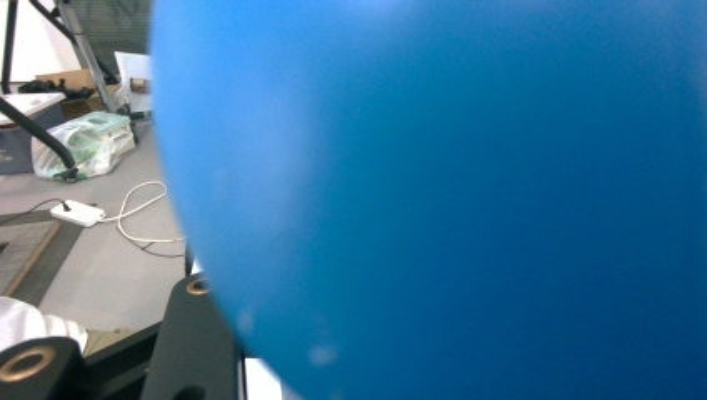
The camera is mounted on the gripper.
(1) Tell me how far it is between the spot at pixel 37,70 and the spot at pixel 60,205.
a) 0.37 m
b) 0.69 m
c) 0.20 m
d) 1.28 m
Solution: d
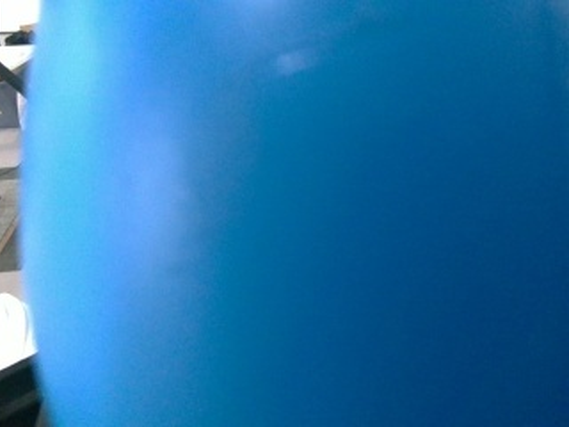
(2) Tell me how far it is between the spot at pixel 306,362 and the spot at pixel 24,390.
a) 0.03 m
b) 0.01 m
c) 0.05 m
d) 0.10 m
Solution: c
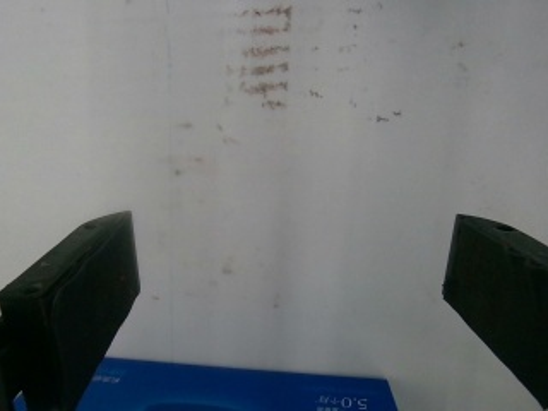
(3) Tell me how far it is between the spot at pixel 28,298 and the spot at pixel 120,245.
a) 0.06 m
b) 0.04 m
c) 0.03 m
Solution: c
